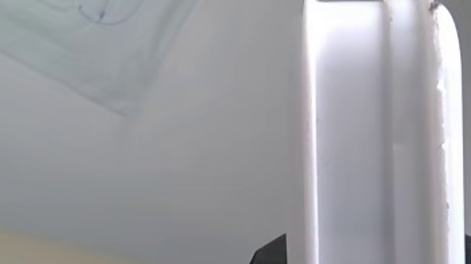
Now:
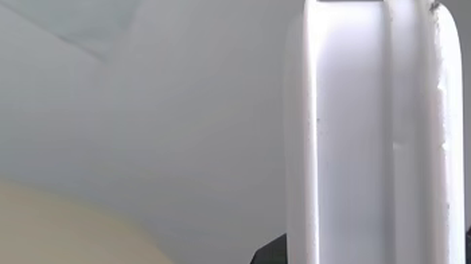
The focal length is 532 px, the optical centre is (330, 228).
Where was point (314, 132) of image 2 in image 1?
moved
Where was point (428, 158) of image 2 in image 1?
moved
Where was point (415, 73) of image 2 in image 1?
moved
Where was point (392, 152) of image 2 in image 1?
moved
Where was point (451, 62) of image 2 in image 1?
on the gripper
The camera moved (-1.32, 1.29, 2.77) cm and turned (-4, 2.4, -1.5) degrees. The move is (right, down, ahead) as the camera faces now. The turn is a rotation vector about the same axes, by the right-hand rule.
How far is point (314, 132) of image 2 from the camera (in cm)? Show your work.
Match in image 1: it moved, so can't triangulate
Estimated depth ≈ 8.3 cm
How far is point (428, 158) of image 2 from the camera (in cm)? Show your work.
Match in image 1: it moved, so can't triangulate
Estimated depth ≈ 8.3 cm
